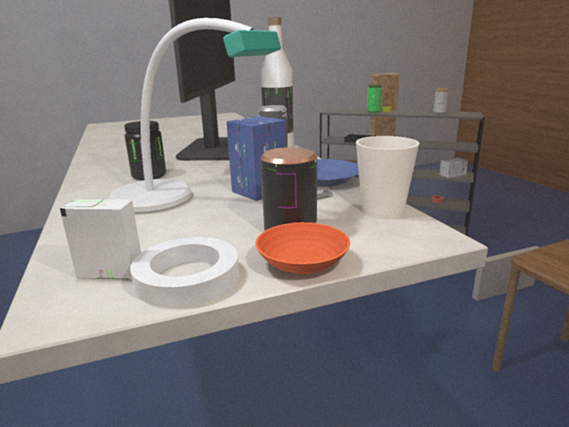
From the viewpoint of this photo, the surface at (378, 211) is 24.1 in away.
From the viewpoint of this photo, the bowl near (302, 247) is 20.7 in away.
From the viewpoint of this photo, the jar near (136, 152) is 31.7 in away.
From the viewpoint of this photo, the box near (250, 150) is 26.6 in away.
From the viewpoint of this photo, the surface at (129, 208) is 18.2 in away.
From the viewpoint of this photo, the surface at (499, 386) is 58.5 in away.
